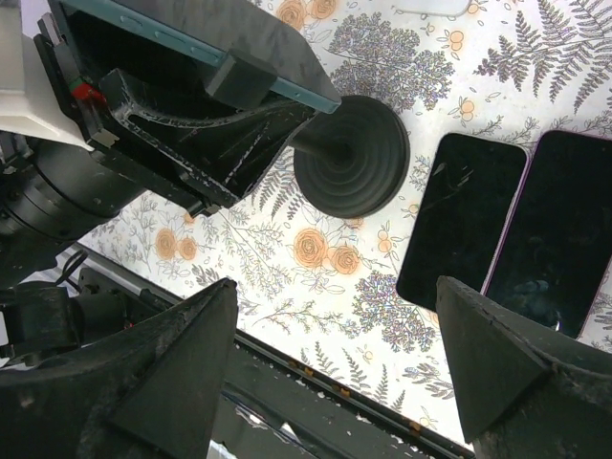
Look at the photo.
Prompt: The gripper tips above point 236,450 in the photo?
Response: yes

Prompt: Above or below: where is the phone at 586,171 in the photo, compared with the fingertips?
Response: above

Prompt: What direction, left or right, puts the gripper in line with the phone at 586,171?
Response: right

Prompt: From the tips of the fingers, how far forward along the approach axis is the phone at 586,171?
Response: 13.6 cm

